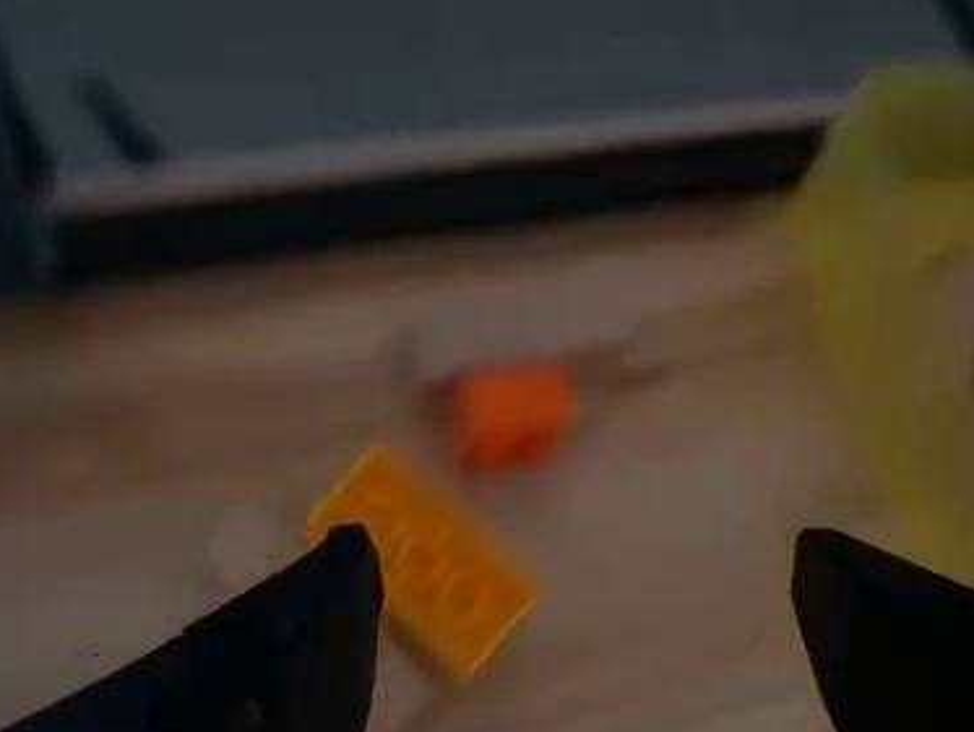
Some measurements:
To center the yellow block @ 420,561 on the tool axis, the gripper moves 1.6 in to the left and 2.5 in down.
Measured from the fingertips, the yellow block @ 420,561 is 5.5 in away.
